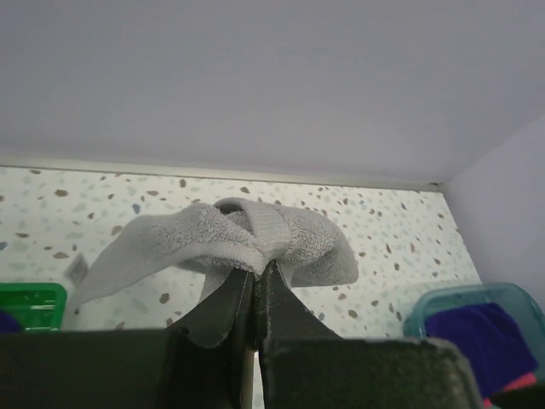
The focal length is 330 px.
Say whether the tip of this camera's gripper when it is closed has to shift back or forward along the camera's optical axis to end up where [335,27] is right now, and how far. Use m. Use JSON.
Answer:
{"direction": "forward", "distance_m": 0.315}

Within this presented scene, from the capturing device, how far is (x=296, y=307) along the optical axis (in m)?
0.088

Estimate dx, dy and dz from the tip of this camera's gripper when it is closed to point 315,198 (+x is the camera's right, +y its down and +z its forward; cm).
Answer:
(9.5, -4.5, 61.9)

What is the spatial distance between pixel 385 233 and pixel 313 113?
1.155ft

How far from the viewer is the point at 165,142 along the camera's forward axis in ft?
2.019

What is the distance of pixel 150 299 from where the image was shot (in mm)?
535

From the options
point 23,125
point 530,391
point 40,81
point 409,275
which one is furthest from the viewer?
point 409,275

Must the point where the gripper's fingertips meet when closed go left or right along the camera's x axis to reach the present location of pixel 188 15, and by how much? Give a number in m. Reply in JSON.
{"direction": "left", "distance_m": 0.105}

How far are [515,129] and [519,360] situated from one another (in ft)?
1.731

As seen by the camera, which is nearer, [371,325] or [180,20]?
[180,20]

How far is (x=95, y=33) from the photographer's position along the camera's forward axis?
0.416 m

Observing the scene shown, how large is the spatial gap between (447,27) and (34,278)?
0.726 metres

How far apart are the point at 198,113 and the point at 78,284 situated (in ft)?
1.091

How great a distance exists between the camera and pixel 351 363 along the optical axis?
0.032 meters

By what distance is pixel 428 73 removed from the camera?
0.573m

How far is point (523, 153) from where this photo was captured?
79.1 centimetres

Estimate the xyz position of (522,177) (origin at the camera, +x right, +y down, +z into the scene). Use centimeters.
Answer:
(59.0, -7.1, 79.2)

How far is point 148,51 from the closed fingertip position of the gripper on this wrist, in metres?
0.418

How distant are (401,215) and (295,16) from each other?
1.869ft

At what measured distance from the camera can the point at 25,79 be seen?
45.7 cm

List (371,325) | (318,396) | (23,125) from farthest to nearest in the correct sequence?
(371,325)
(23,125)
(318,396)

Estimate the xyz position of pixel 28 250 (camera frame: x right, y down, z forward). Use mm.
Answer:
(-384, 67, 505)

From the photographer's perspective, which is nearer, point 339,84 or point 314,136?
point 339,84

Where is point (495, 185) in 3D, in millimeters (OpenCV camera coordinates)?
(563, -57, 852)

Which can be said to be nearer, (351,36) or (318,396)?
(318,396)

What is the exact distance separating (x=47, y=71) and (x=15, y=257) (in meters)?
0.278

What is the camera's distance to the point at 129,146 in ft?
1.990
